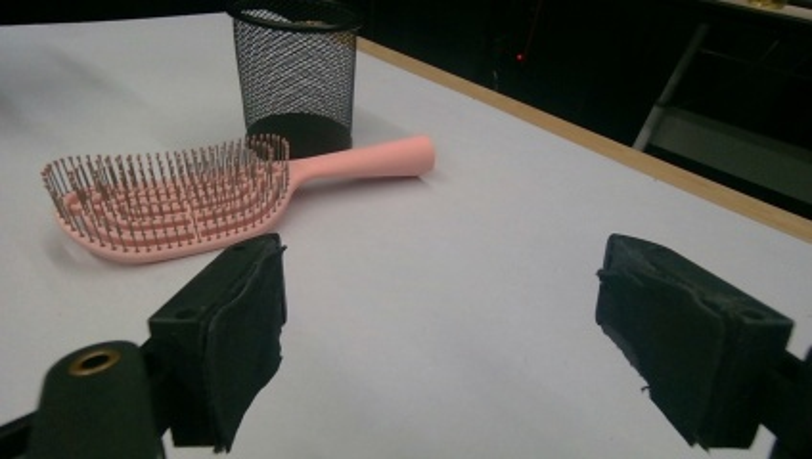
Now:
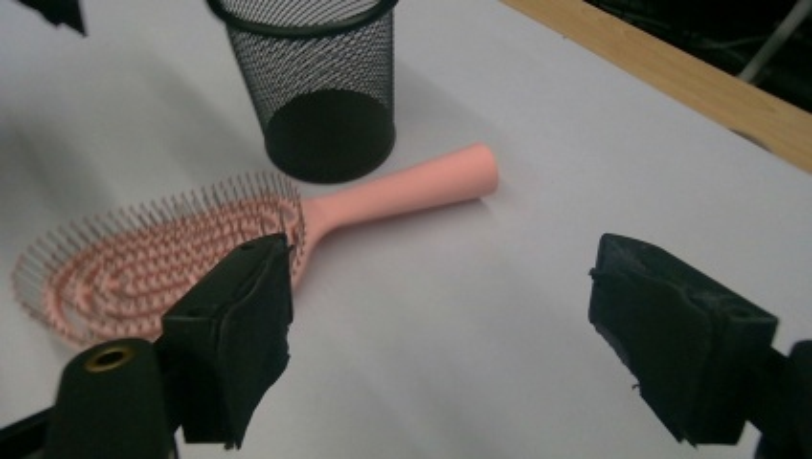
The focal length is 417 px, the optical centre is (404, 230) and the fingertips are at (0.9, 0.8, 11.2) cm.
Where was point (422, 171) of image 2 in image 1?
[376, 148]
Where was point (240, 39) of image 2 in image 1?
[240, 28]
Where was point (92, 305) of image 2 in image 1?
[101, 217]
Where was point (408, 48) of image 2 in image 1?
[361, 96]
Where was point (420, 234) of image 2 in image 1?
[376, 195]
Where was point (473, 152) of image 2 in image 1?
[415, 139]
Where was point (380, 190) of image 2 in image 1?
[345, 156]
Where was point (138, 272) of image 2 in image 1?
[140, 201]
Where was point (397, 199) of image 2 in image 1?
[358, 164]
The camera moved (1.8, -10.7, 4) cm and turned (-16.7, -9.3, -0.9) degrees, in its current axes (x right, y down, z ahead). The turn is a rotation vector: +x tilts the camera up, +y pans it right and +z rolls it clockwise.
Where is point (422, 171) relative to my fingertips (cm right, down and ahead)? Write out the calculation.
Match in image 1: (376, 148)
Lens distortion: small
With the camera's turn undone = (376, 148) rotated by (16.7, 9.3, 0.9) degrees = (447, 9)
Disparity in y = 9 − 171 = -162 px
Pixels from centre = 9 − 230 = -221 px
Depth = (focal length × move down − pixels from centre × move ahead) ÷ disparity = (417 × (-10.7) − (-221) × 4) ÷ (-162) = (-4461.9 − (-884)) ÷ (-162) = -3577.9 ÷ (-162) = 22.1 cm
Right of the camera = (x − centre x) × depth ÷ focal length = (422 − 404) × 22.1 ÷ 417 = 1.0 cm
Down from the camera = (y − centre y) × depth ÷ focal length = (171 − 230) × 22.1 ÷ 417 = -3.1 cm
From the fingertips = (right, down, depth) − fingertips = (1.0, -3.1, 22.1) − (0.9, 0.8, 11.2) = (0.1, -3.9, 10.9) cm
Between the fingers? no
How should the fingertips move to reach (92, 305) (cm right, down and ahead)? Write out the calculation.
Match in image 1: (101, 217)
Lens distortion: small
With the camera's turn undone = (101, 217) rotated by (16.7, 9.3, 0.9) degrees = (183, 94)
Disparity in y = 94 − 305 = -211 px
Pixels from centre = 94 − 230 = -136 px
Depth = (focal length × move down − pixels from centre × move ahead) ÷ disparity = (417 × (-10.7) − (-136) × 4) ÷ (-211) = (-4461.9 − (-544)) ÷ (-211) = -3917.9 ÷ (-211) = 18.6 cm
Right of the camera = (x − centre x) × depth ÷ focal length = (92 − 404) × 18.6 ÷ 417 = -13.9 cm
Down from the camera = (y − centre y) × depth ÷ focal length = (305 − 230) × 18.6 ÷ 417 = 3.3 cm
From the fingertips = (right, down, depth) − fingertips = (-13.9, 3.3, 18.6) − (0.9, 0.8, 11.2) = (-14.8, 2.5, 7.4) cm
Between the fingers? no
